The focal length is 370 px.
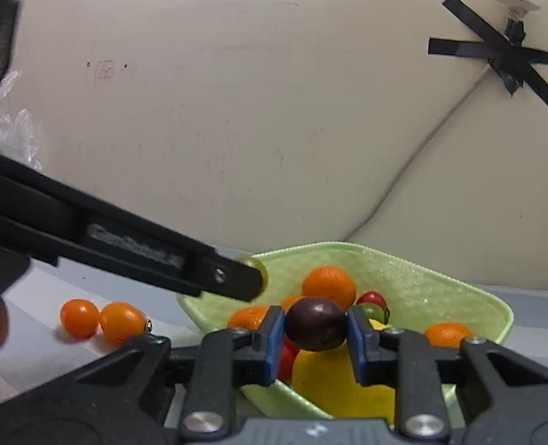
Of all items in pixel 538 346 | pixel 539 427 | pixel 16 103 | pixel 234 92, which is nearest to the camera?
pixel 539 427

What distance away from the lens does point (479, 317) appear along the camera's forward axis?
0.224 meters

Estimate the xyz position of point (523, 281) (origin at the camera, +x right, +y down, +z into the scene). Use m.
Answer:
(0.285, 0.068, 0.359)

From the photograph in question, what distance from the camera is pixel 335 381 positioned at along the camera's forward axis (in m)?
0.155

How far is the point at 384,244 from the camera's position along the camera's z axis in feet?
1.325

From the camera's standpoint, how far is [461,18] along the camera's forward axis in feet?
1.010

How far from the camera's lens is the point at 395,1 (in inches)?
12.92

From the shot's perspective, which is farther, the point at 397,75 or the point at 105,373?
the point at 397,75

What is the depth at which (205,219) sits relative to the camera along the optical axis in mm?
468

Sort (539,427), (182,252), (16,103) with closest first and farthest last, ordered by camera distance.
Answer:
1. (539,427)
2. (182,252)
3. (16,103)

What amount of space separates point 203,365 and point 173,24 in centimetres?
44.8

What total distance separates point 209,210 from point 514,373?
16.58 inches

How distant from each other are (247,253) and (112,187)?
0.227 m

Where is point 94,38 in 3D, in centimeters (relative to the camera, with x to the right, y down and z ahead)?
(-26.9, -26.5, 45.6)

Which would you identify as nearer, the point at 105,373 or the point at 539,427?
the point at 539,427

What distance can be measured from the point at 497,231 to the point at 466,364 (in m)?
0.341

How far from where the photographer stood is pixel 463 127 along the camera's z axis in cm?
34.3

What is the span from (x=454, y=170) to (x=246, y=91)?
0.244 m

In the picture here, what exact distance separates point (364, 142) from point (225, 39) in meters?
0.201

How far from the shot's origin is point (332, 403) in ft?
0.498

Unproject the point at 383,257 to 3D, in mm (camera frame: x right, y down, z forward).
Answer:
(89, 28, 295)

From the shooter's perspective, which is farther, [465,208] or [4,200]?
[465,208]

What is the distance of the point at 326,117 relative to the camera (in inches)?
15.28
